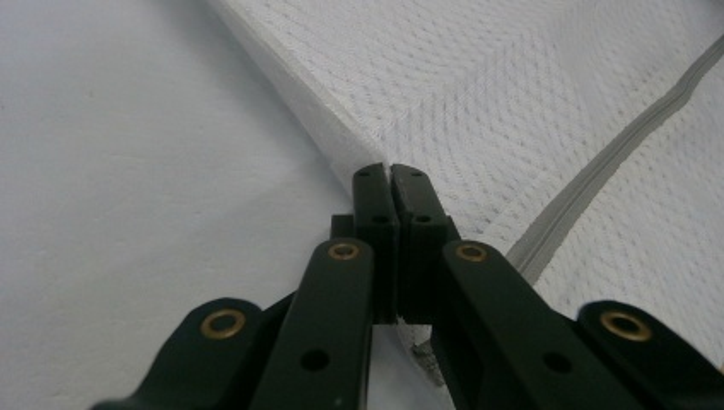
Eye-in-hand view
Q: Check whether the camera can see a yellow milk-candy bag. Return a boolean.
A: False
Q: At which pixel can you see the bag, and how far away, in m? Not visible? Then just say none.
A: (513, 84), 0.164 metres
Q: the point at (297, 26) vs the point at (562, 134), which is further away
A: point at (562, 134)
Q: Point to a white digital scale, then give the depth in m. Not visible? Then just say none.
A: none
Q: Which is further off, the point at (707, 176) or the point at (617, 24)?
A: point at (617, 24)
